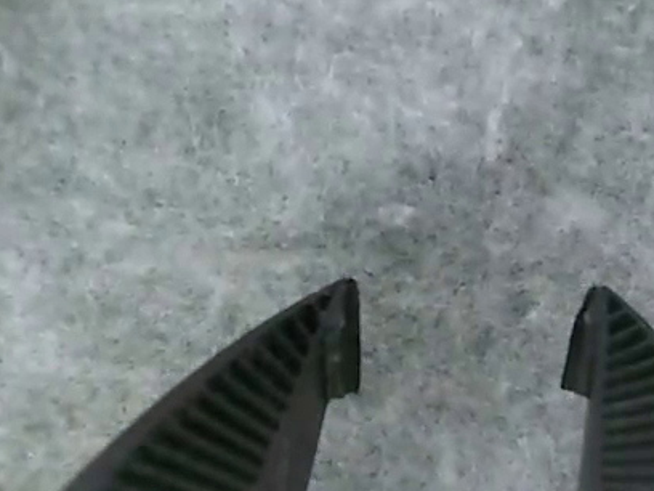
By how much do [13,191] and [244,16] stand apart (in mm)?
51

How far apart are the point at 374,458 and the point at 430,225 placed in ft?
0.152

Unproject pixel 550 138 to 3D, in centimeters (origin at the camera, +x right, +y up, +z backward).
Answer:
(4.5, 2.1, -14.3)

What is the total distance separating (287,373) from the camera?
0.351 ft

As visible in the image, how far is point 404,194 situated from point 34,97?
69 mm

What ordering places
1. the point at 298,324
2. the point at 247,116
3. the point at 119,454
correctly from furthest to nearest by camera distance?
the point at 247,116 → the point at 298,324 → the point at 119,454

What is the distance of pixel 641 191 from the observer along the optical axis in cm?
14.6

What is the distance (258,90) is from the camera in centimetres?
13.6

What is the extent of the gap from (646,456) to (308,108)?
8.2cm

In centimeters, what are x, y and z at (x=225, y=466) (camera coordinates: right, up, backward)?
(-1.2, -2.6, -9.1)

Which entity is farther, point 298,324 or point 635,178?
point 635,178

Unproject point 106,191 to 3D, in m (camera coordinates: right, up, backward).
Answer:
(-0.040, 0.010, -0.135)

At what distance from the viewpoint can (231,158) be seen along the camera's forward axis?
137 mm

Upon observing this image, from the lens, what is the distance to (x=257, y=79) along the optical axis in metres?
0.135

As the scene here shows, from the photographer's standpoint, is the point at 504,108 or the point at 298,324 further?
the point at 504,108

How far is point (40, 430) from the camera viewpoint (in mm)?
138

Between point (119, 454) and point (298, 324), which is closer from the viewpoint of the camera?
point (119, 454)

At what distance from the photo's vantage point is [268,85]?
0.136m

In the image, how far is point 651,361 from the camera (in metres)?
0.105

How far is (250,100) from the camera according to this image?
0.445 ft

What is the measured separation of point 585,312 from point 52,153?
0.317 ft

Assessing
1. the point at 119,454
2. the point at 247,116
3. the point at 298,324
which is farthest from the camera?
the point at 247,116

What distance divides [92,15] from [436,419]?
10.0cm
